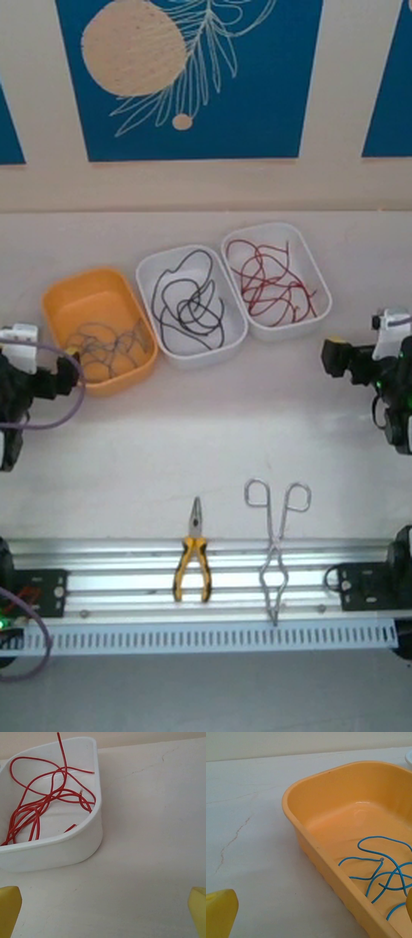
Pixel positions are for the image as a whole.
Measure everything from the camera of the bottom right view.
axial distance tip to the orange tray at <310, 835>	5.0 centimeters.
